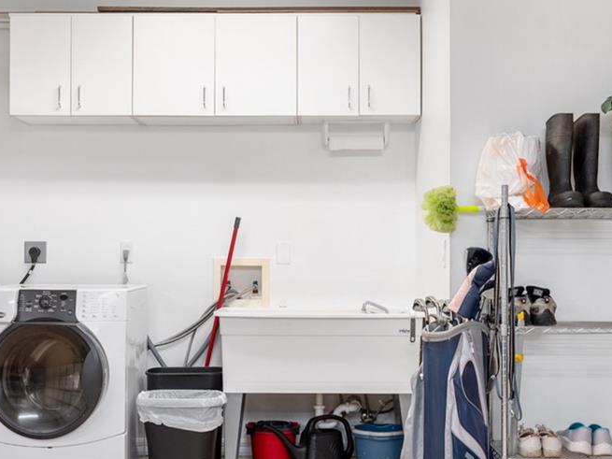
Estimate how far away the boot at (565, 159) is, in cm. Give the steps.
Opposite edges: (556, 113), (567, 207)
Real span ≈ 36.0 cm
Apparent span = √((567 - 556)² + (207 - 113)²) = 95 px
Focal length ≈ 1000 px
Distance from the camera = focal length · real span / apparent span = 1000 · 36.0 / 95 = 378.9 cm
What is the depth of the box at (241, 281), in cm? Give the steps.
Opposite edges: (213, 282), (269, 282)
Real span ≈ 29.9 cm
Apparent span = 269 - 213 = 56 px
Distance from the camera = focal length · real span / apparent span = 1000 · 29.9 / 56 = 533.9 cm
